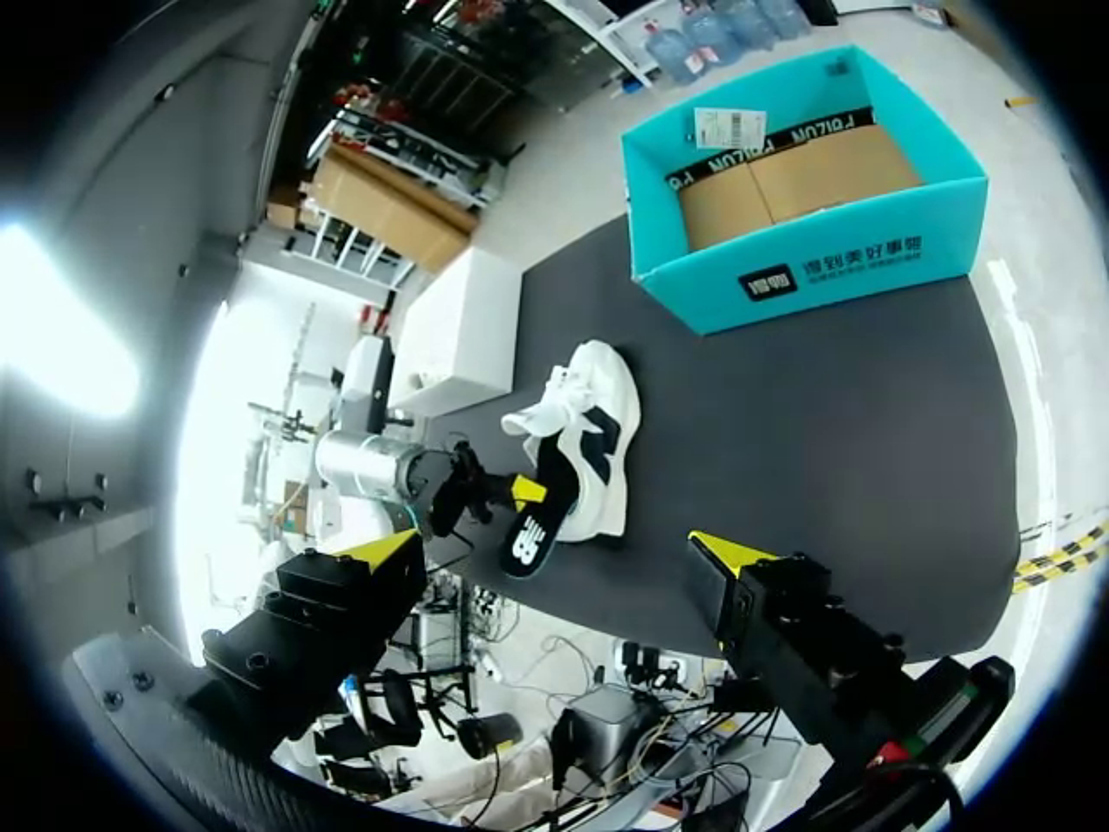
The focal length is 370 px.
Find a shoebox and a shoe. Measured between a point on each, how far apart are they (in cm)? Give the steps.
Shoebox: at (837, 241), depth ≈ 23.3 cm
Shoe: at (586, 408), depth ≈ 48.3 cm
Gap in the image plane ≈ 26.1 cm
Depth gap = 48.3 - 23.3 = 25.0 cm
Straight-line distance = sqrt(gap in the image plane^2 + depth gap^2) = sqrt(26.1^2 + 25.0^2) = 36.1 cm
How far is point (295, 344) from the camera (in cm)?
389.4
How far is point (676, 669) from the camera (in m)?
0.908
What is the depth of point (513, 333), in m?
0.767
